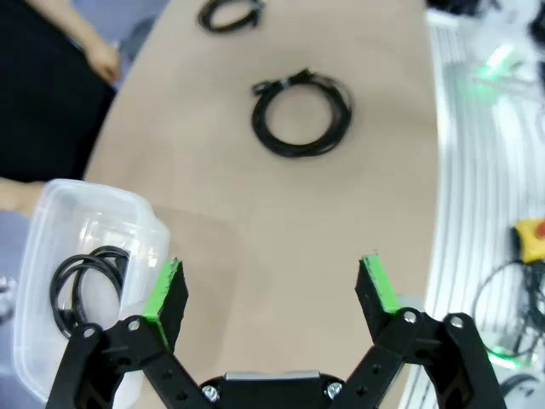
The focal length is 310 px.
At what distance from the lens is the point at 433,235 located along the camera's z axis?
15.53 inches

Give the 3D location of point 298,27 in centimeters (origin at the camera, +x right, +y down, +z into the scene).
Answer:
(5.2, -35.2, 52.6)

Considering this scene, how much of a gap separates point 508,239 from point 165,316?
66.2cm

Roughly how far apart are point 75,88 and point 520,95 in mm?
1071

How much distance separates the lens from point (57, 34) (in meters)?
0.48

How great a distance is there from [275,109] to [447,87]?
44.4 centimetres

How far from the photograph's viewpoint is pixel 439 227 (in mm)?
534

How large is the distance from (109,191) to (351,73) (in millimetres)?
420

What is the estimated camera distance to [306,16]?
53.2 centimetres

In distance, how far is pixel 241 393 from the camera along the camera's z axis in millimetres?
73

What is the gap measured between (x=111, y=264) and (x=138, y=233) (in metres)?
0.14

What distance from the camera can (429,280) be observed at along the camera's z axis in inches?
14.96

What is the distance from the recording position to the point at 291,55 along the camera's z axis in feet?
1.66

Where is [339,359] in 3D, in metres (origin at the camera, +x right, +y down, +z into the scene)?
(0.090, 0.199, 0.372)

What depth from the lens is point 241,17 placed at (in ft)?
1.82

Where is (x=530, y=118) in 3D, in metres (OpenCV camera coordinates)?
(0.658, -0.232, 0.557)

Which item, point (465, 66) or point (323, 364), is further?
point (465, 66)

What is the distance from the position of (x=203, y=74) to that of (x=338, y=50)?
25.1cm

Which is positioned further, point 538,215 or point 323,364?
point 538,215

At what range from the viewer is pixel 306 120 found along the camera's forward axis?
0.47 meters

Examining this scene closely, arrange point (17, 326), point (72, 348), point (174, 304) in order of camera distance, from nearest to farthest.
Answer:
point (72, 348)
point (174, 304)
point (17, 326)

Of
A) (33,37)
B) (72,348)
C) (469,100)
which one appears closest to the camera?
(72,348)

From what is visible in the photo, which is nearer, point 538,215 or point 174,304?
point 174,304
